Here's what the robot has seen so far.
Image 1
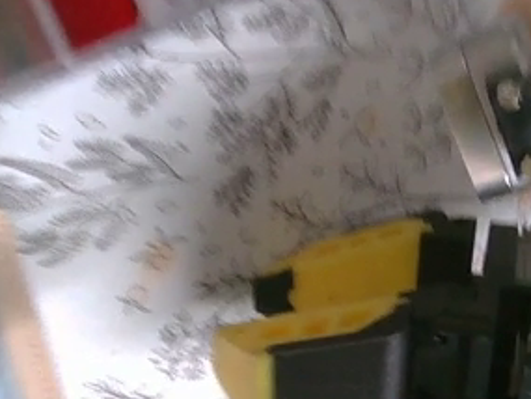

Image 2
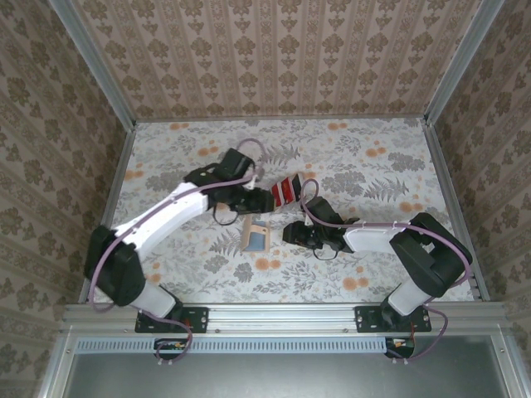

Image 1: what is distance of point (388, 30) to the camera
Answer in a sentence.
Point (388, 30) lies at roughly 28.3 centimetres from the camera.

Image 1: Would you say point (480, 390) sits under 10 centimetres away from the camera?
No.

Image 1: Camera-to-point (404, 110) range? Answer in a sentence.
Relative to the camera, point (404, 110) sits at a depth of 29.1 centimetres.

